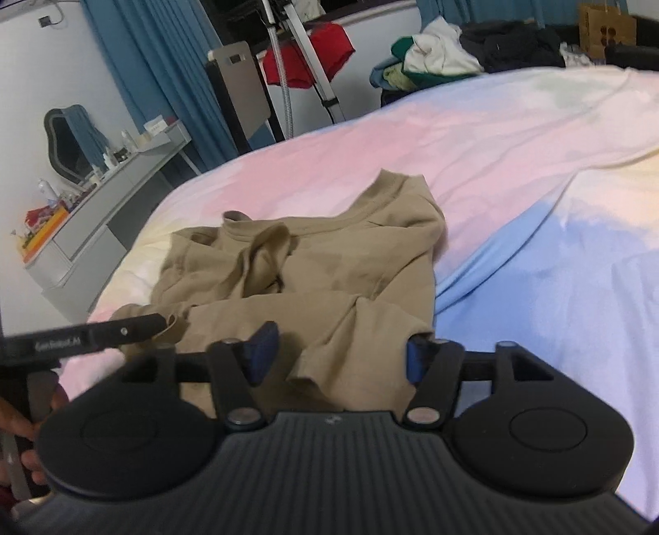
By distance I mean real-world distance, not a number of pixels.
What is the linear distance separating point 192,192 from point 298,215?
1.034ft

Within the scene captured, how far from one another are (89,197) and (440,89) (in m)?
1.37

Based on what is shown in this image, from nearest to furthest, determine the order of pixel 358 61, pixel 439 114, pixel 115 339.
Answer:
pixel 115 339, pixel 439 114, pixel 358 61

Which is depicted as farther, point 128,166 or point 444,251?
point 128,166

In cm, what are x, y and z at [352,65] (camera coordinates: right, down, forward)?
(11.6, -104.5, 133.5)

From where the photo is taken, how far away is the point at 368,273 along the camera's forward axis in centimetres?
21.7

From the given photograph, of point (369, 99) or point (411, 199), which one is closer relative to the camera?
point (411, 199)

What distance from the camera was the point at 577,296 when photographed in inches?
6.77

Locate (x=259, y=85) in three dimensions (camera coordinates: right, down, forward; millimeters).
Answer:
(-289, -741, 1070)

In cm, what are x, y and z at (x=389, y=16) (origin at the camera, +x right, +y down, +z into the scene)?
(29.4, -124.2, 111.6)

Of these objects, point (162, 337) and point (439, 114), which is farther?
point (439, 114)

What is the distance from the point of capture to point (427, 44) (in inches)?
34.16

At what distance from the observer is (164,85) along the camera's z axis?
1.44 meters

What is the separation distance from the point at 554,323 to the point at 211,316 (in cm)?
23.7

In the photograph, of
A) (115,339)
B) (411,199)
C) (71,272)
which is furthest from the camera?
(71,272)

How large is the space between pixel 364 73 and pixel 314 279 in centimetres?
153.1

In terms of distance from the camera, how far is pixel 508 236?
0.23 meters

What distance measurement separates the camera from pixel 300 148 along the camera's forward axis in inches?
19.94

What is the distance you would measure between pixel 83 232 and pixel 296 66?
1.13 meters

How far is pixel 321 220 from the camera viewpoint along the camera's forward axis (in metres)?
0.31

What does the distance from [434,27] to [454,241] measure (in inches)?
46.87

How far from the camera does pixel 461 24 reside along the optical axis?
39.22 inches

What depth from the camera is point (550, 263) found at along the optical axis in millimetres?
199
